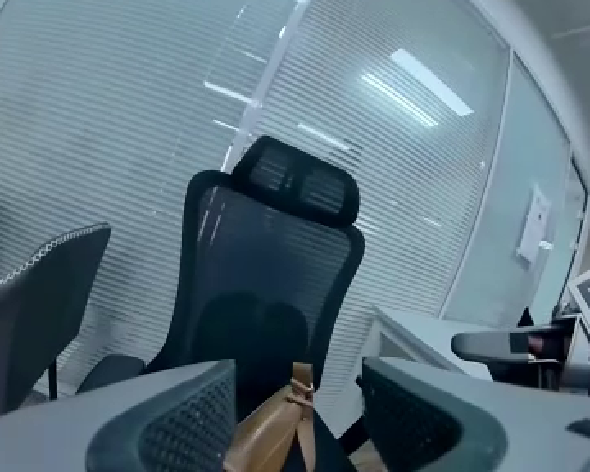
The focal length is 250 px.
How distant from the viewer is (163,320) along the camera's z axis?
71.0 cm

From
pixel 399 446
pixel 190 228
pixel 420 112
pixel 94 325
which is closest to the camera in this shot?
pixel 399 446

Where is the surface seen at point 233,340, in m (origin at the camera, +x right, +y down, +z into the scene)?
(-0.156, 0.260, 0.584)

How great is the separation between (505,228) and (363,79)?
1.11m

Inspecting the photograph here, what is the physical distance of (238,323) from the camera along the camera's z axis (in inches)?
23.24

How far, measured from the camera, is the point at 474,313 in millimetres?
1144

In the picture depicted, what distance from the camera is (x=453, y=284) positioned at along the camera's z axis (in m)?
1.04

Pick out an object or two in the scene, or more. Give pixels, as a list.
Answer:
- tan leather bag (269,453)

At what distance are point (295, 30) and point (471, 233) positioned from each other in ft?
3.69

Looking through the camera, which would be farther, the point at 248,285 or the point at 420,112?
the point at 420,112

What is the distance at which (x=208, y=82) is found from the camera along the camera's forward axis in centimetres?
64.1

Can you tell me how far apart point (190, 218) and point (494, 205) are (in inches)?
53.34

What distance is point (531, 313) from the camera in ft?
4.59

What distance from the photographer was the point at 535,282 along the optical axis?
4.397 ft

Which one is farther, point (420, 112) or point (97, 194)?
point (420, 112)

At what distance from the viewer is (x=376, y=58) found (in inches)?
30.02

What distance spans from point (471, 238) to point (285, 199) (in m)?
0.95

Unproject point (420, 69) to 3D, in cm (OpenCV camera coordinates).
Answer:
(49.6, -67.6, 81.8)
